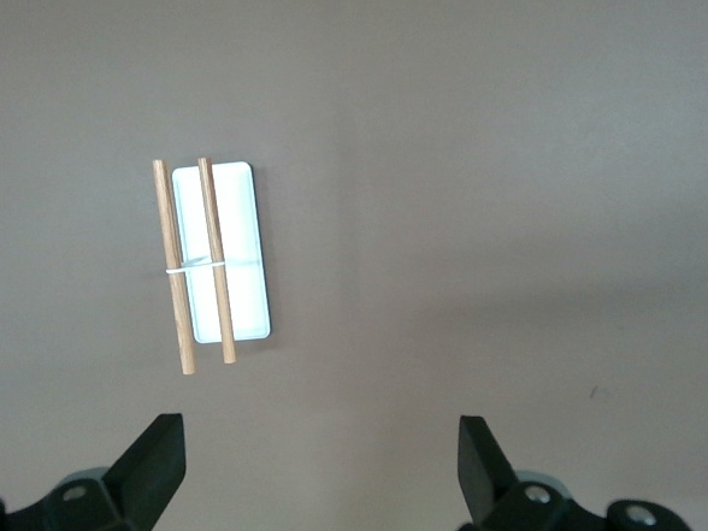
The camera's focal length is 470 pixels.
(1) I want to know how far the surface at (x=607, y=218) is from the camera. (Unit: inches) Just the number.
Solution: 24.9
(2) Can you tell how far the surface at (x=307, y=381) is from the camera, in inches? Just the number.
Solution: 26.0
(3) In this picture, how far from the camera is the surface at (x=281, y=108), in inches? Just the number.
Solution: 24.4
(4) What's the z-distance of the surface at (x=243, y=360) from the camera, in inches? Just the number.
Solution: 25.9
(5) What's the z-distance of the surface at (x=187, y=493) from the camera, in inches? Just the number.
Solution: 26.8
